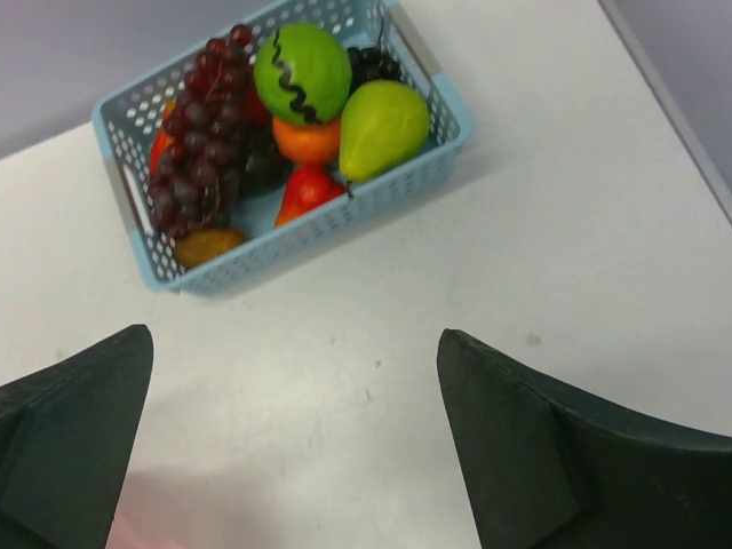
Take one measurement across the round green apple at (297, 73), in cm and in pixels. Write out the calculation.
Physical span ≈ 7.8 cm
Edge pixels: (254, 73), (351, 73)
Span in the image = 351 − 254 = 97 px
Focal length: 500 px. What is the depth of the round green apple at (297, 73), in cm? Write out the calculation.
Distance from the camera = focal length × physical span ÷ span in the image = 500 × 7.8 ÷ 97 = 40.2 cm
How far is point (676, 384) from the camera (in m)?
0.386
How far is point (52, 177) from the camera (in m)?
0.575
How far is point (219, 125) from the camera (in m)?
0.419
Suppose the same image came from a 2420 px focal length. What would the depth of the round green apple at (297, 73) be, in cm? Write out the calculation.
Distance from the camera = focal length × physical span ÷ span in the image = 2420 × 7.8 ÷ 97 = 194.6 cm
